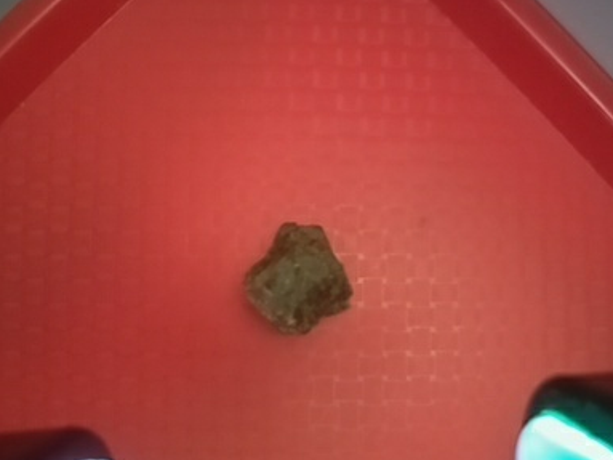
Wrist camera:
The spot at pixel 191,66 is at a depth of 7.4 inches.
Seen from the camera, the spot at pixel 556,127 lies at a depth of 7.3 inches.
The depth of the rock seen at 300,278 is 6.4 inches.
